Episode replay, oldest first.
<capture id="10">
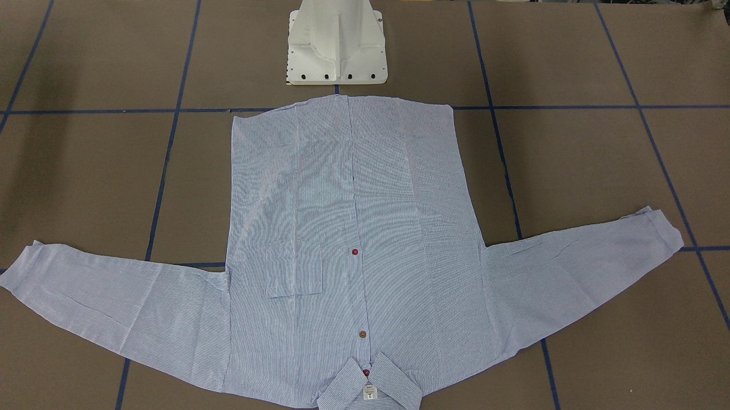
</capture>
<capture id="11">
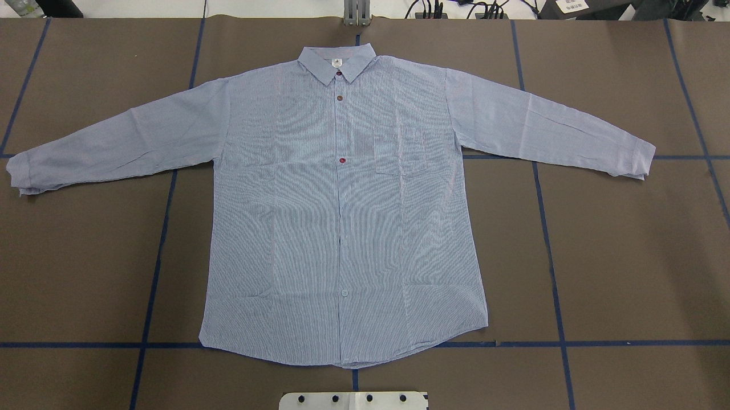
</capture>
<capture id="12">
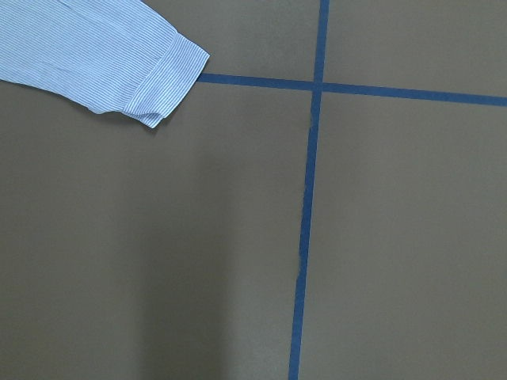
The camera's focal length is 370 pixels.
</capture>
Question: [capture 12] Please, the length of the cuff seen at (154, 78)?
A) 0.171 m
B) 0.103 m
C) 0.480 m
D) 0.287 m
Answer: B)

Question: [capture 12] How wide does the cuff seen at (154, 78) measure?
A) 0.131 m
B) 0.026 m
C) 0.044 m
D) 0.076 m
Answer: C)

